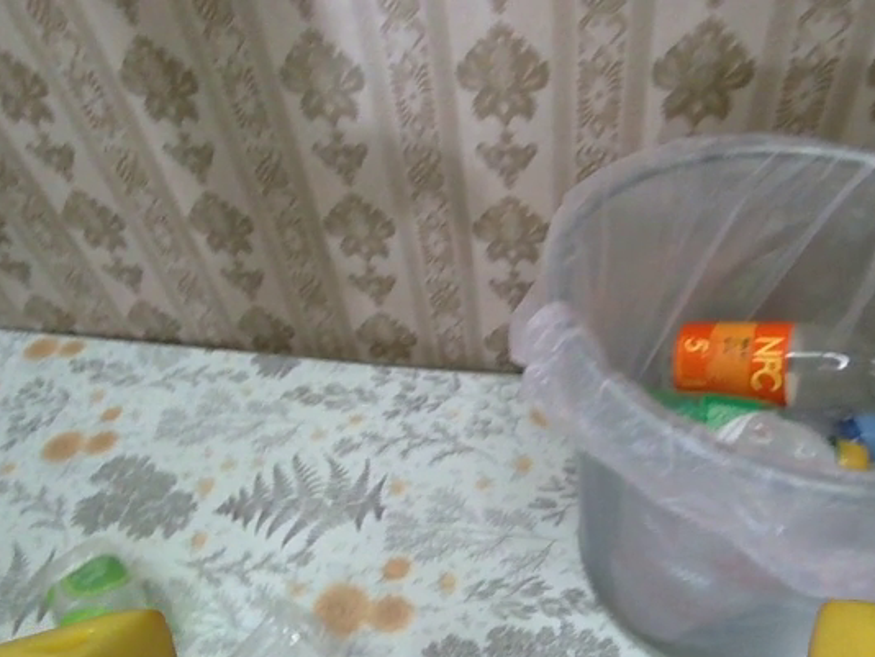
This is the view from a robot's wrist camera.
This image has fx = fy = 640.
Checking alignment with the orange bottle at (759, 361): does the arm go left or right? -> Right
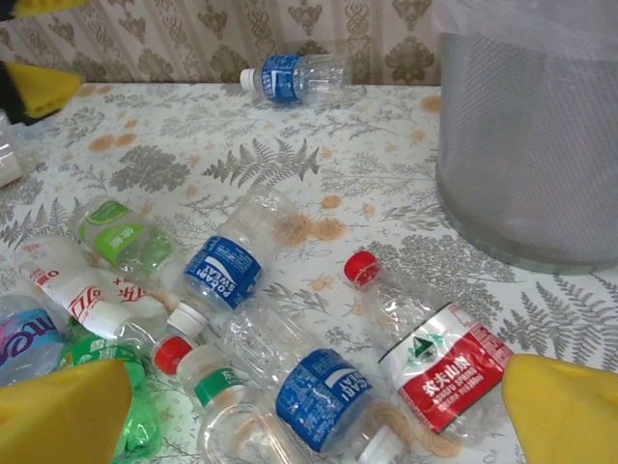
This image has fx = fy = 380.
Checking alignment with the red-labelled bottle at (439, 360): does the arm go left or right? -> Right
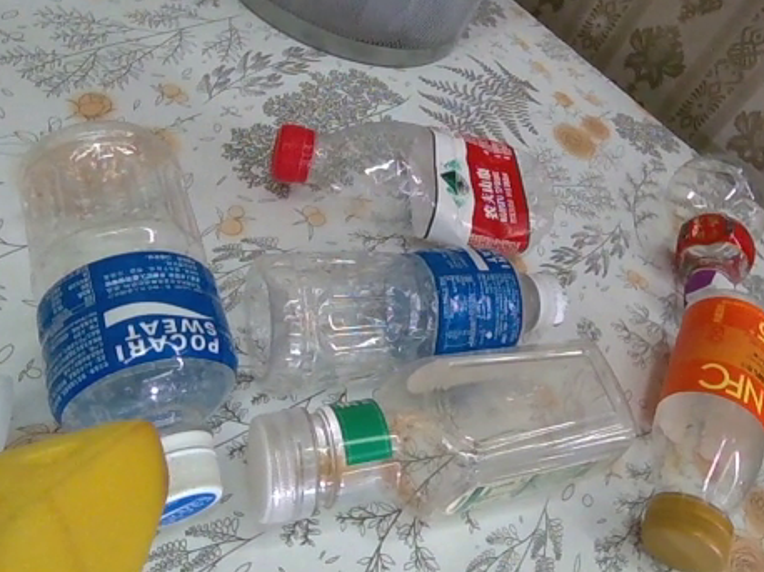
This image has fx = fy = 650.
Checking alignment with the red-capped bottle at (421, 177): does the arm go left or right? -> Left
